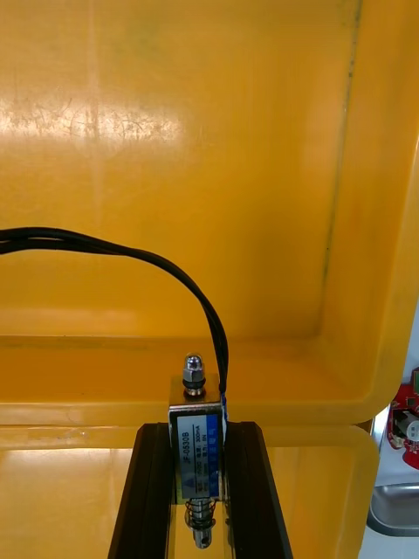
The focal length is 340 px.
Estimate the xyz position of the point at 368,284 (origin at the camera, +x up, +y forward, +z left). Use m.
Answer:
(-0.007, 0.186, -0.091)

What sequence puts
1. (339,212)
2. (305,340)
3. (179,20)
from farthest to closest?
(305,340), (339,212), (179,20)

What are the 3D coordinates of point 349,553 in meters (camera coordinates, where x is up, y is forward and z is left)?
(-0.180, 0.216, -0.095)

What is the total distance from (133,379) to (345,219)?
160 millimetres

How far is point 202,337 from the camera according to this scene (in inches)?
9.46

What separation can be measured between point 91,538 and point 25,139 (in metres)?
0.31

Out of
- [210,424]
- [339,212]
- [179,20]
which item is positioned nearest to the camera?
[210,424]

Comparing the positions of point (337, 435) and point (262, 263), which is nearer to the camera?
point (337, 435)

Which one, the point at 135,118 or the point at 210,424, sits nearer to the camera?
the point at 210,424

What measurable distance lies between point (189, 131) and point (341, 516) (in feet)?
0.83

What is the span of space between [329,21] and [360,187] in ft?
0.32

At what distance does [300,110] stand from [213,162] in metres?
0.06

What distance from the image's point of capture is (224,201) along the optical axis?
0.715 ft

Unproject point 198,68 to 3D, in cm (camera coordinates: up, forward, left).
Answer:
(11.7, 19.7, 0.1)

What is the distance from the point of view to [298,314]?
240 mm

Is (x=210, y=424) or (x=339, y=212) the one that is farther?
(x=339, y=212)

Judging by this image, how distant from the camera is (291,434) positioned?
18.9 cm

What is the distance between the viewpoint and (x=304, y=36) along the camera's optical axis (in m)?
0.20

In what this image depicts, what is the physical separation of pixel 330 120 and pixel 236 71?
0.210 feet

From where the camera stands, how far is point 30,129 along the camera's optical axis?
0.658 ft

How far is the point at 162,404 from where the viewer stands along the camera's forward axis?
180mm

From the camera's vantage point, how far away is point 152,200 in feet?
0.71

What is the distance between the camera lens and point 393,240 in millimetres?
166
